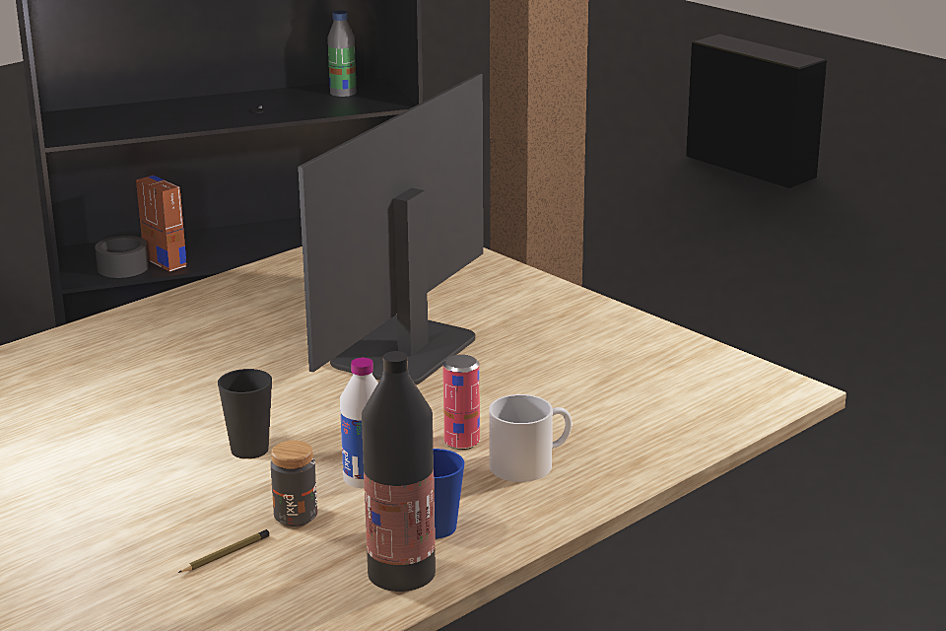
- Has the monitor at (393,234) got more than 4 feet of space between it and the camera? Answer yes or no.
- Yes
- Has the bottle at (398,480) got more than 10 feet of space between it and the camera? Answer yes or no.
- No
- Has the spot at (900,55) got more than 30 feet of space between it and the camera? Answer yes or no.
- No
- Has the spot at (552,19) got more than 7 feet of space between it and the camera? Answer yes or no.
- Yes
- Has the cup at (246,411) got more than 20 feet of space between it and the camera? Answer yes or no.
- No
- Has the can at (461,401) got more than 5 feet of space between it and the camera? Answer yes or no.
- Yes
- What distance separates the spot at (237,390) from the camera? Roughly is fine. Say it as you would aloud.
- Eight feet
